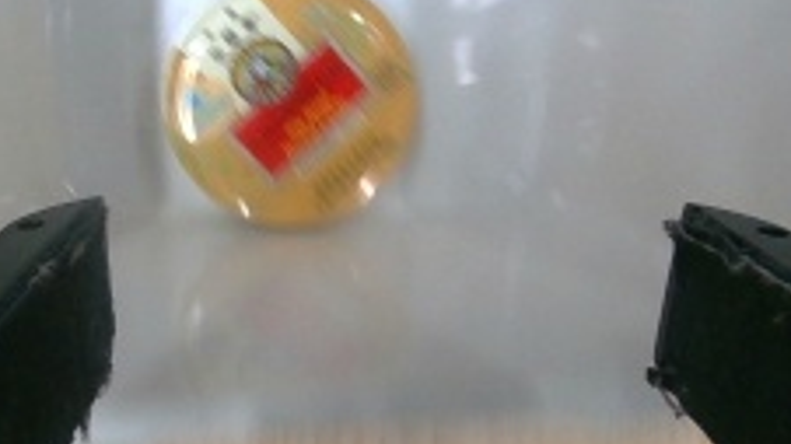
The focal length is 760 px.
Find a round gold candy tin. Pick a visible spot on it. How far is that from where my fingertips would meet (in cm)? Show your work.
Where the fingertips would meet: at (370, 256), depth ~ 11.2 cm
Round gold candy tin: at (292, 99), depth ~ 20.6 cm
Forward = object depth - fingertip depth = 20.6 - 11.2 = 9.4 cm
Right of the fingertips ~ -1.4 cm
Down from the fingertips ~ -3.7 cm
Total distance = sqrt(forward**2 + right**2 + down**2) = sqrt(9.4**2 + (-1.4)**2 + (-3.7)**2) = 10.2 cm
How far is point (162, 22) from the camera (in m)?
0.22
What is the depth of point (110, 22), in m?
0.22
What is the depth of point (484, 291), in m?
0.26
